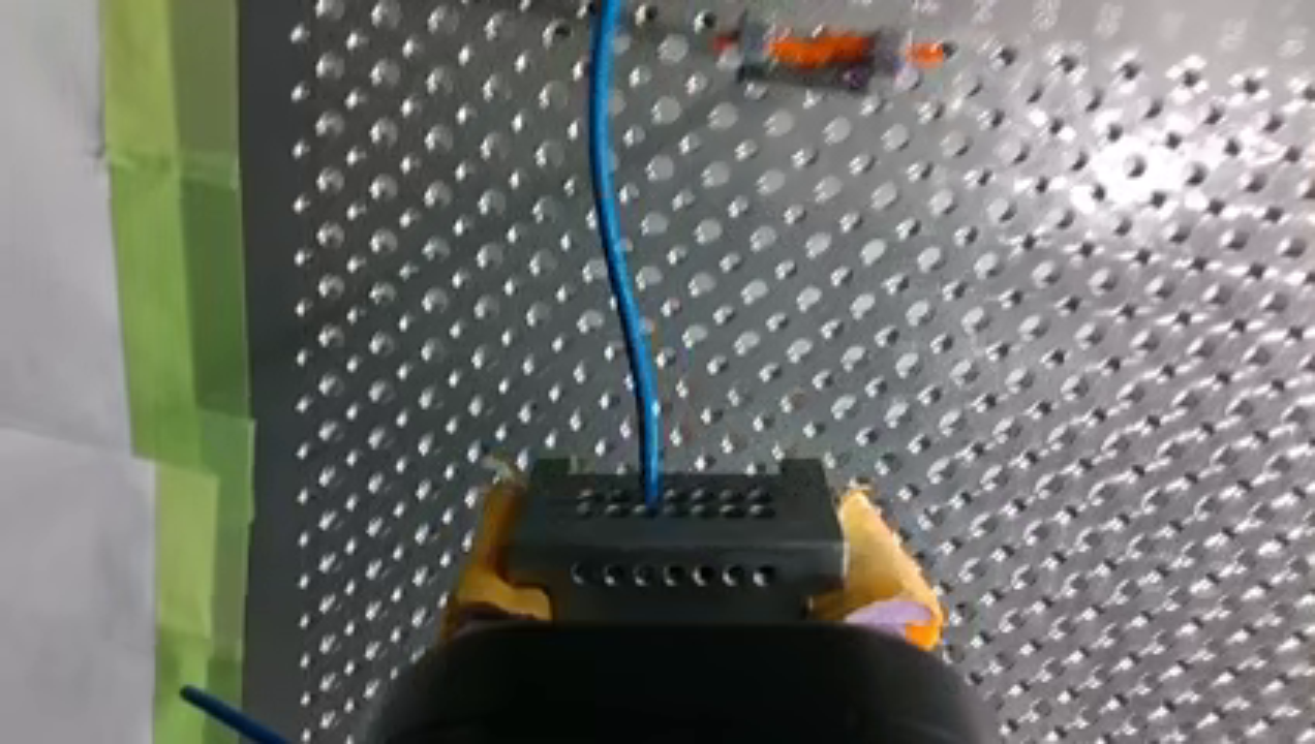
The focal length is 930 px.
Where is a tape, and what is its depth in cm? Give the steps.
Location: (172, 280)
Endpoints: (127, 373), (245, 369)
Span in the image = √((245 − 127)² + (373 − 369)²) = 118 px
Real span ≈ 4.9 cm
Distance from the camera = focal length × real span ÷ span in the image = 930 × 4.9 ÷ 118 = 38.6 cm
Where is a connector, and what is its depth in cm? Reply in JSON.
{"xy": [674, 544], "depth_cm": 11.5}
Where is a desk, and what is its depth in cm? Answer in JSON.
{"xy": [1006, 404], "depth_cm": 34.8}
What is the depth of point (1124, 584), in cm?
36.9
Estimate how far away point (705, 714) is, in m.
0.077
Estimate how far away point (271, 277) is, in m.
0.356
